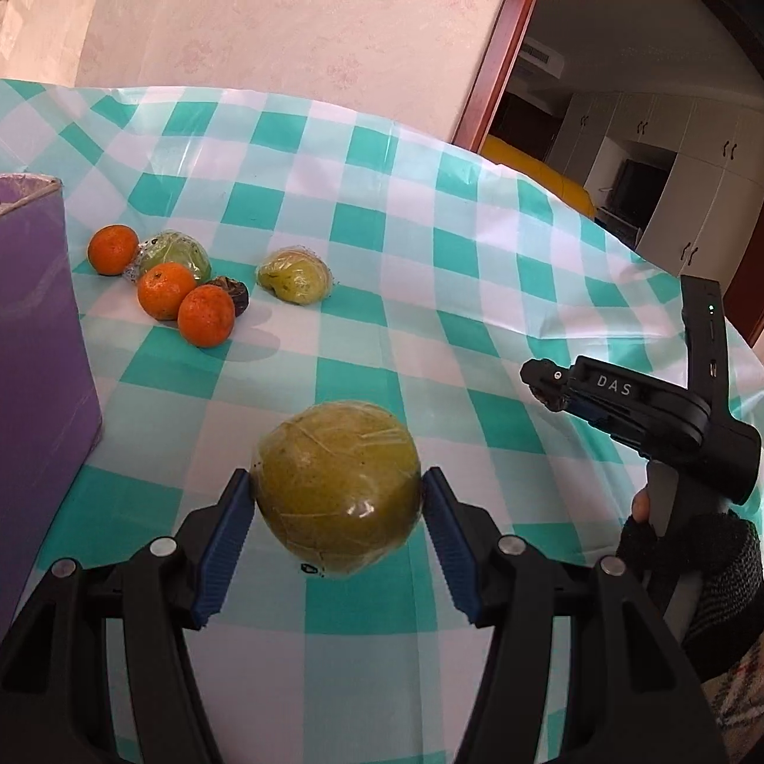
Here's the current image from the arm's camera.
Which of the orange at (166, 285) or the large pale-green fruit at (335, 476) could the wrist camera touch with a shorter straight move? the large pale-green fruit
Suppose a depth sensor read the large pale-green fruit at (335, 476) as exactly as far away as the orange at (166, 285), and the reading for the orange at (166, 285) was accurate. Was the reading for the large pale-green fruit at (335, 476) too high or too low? too high
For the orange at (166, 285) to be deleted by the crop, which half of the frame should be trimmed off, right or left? left
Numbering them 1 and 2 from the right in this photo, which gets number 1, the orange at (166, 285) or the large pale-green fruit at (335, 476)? the large pale-green fruit
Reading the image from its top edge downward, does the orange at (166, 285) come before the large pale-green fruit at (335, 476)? yes
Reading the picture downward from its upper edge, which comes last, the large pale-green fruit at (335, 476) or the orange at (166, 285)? the large pale-green fruit
